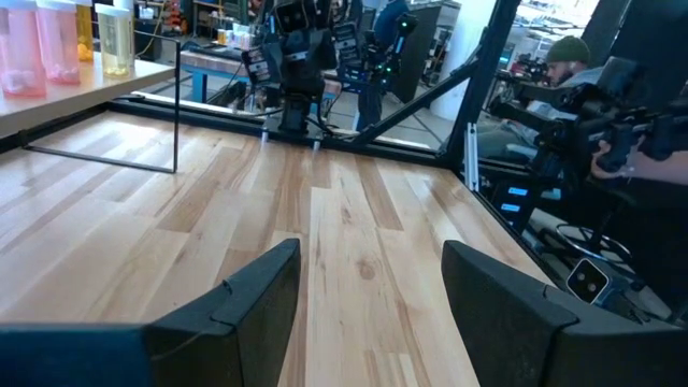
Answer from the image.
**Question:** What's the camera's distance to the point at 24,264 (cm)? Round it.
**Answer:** Depth: 30 centimetres.

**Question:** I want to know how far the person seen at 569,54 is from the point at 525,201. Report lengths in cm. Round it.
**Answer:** Just about 168 centimetres.

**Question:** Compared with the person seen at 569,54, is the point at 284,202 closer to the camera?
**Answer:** Yes

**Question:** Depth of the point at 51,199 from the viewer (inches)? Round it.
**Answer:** Close to 15 inches.

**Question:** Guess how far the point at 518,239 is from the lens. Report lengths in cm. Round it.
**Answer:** Depth: 54 centimetres.

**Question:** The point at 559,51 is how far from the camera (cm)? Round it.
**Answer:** Roughly 204 centimetres from the viewpoint.

